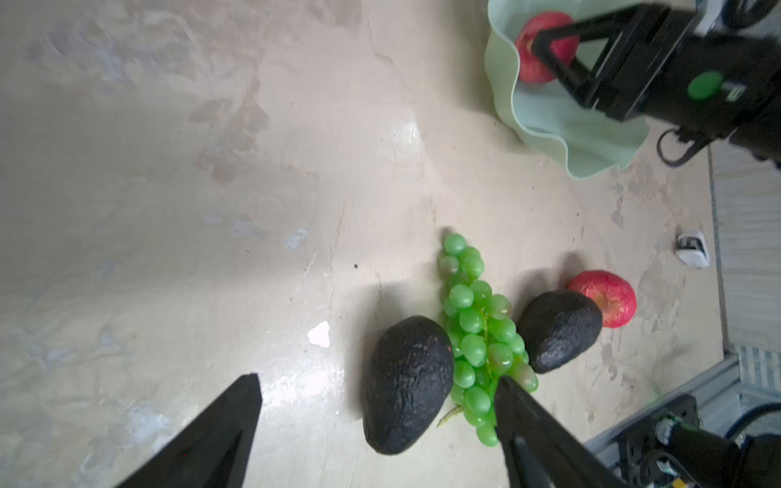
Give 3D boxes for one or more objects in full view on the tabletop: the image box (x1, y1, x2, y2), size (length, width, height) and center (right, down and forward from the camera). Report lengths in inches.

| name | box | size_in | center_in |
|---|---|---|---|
| dark avocado | [363, 316, 454, 454] | [3.3, 2.0, 2.1] | [0.1, 3.5, 8.0] |

